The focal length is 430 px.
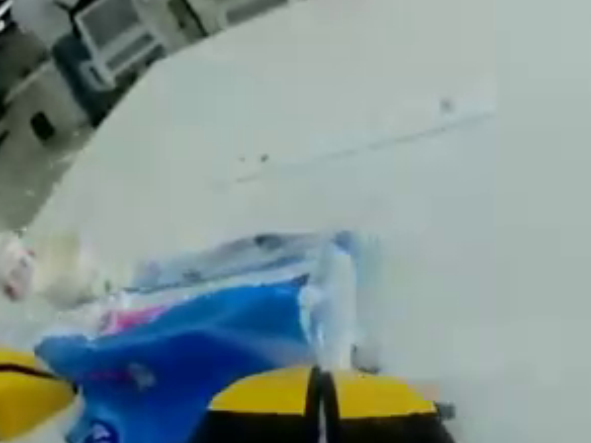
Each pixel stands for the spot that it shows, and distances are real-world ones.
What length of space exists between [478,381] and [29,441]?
39.2cm

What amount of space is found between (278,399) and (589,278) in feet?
0.695

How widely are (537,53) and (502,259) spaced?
26.2 cm

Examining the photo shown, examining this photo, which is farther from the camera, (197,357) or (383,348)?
(383,348)

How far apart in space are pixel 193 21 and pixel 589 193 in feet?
12.193

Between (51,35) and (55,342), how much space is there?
357.6cm

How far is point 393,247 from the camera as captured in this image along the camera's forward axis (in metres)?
0.299

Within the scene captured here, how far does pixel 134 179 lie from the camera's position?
58.4cm

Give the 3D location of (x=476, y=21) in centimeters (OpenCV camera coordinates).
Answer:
(23.1, -25.4, 47.1)

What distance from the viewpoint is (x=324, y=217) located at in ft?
1.157

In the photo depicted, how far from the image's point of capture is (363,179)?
36.4cm

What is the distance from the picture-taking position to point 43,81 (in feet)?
12.864

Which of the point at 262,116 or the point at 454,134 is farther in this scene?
the point at 262,116

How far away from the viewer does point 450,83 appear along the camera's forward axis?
403 mm

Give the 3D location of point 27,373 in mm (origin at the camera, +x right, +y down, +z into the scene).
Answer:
(-124, 73, 162)

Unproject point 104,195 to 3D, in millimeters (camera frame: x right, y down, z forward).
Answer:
(-288, -35, 601)

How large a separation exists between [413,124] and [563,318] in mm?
237

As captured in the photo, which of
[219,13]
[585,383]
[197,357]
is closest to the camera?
[197,357]

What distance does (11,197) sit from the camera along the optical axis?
144.89 inches

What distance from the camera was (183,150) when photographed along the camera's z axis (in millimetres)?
570

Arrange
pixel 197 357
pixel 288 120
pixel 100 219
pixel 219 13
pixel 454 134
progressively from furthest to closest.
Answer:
pixel 219 13 > pixel 100 219 > pixel 288 120 > pixel 454 134 > pixel 197 357

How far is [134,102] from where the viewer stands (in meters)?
0.884

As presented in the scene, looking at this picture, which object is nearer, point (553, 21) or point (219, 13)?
point (553, 21)
